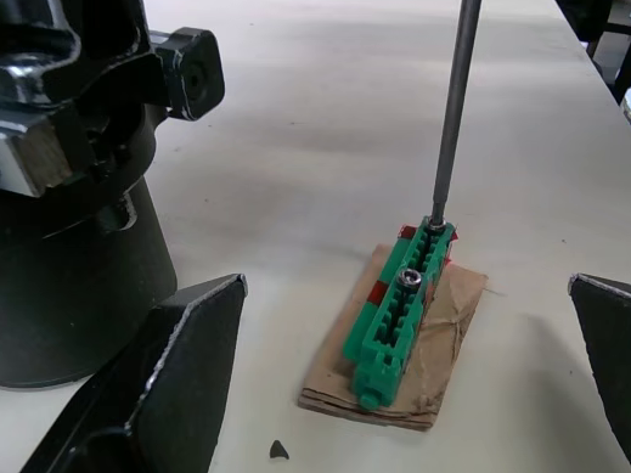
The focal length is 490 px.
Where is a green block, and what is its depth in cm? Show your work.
Location: (381, 339)
Opposite edges: (367, 301), (420, 321)
Size in pixels = √((420 - 367)² + (321 - 301)²) = 57 px
Real size ≈ 1.2 cm
Distance from the camera = focal length × real size / size in pixels = 490 × 1.2 / 57 = 10.3 cm
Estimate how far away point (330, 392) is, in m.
0.097
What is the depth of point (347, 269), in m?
0.128
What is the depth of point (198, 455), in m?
0.075
